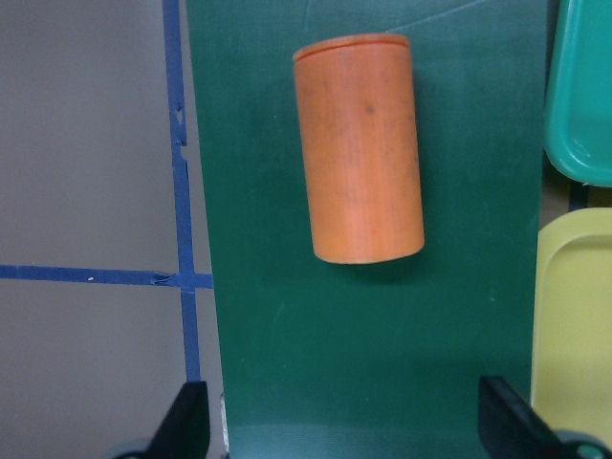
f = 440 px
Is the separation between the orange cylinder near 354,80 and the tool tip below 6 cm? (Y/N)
N
